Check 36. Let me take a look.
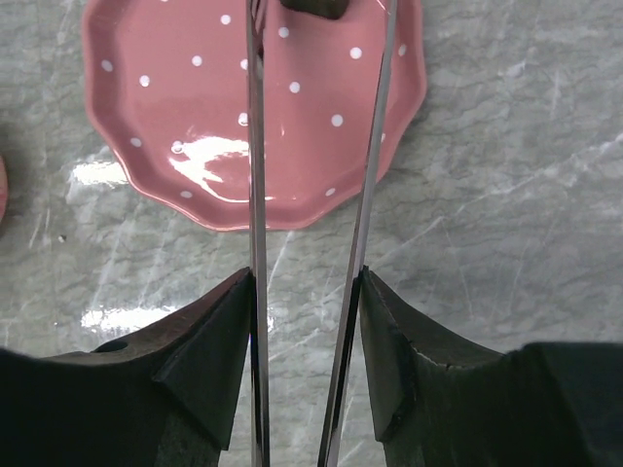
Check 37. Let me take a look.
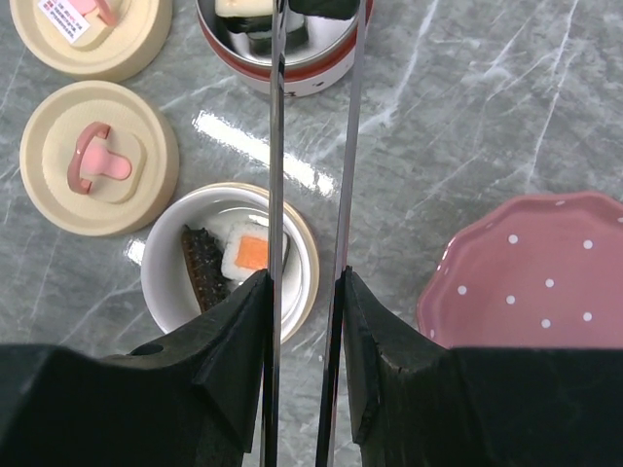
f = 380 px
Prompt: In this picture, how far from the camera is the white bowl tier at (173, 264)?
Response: 26.1 centimeters

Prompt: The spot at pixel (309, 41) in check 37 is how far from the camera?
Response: 24.5 centimeters

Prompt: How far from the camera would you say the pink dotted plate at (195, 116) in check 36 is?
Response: 23.1 centimeters

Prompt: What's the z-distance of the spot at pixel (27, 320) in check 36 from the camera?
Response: 25.3 centimeters

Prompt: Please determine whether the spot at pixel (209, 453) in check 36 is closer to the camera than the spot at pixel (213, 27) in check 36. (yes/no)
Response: Yes

